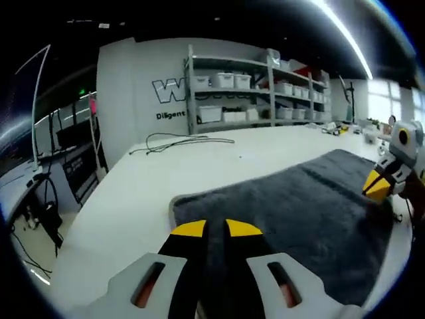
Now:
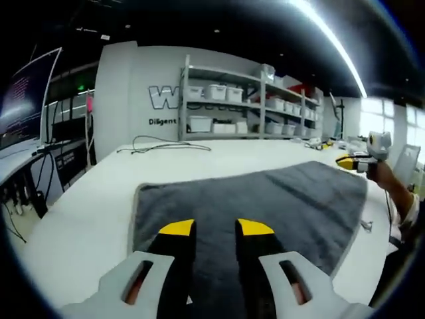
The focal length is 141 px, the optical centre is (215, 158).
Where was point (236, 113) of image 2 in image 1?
[245, 100]
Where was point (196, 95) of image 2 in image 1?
[203, 85]
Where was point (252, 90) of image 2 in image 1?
[258, 75]
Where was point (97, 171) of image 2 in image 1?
[112, 180]
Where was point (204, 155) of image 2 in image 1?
[229, 148]
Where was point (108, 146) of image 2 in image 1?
[117, 146]
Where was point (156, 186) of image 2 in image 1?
[194, 197]
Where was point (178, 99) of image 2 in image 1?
[184, 90]
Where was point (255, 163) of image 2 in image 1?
[287, 155]
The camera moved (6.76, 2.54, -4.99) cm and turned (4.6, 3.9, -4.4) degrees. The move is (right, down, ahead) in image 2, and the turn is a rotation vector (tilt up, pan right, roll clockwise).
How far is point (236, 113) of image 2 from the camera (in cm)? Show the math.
Same point in image 1: (245, 100)
Lens distortion: too large to triangulate
Depth ≈ 302.7 cm
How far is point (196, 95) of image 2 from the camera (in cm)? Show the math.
Same point in image 1: (203, 85)
Lens distortion: too large to triangulate
Depth ≈ 217.7 cm
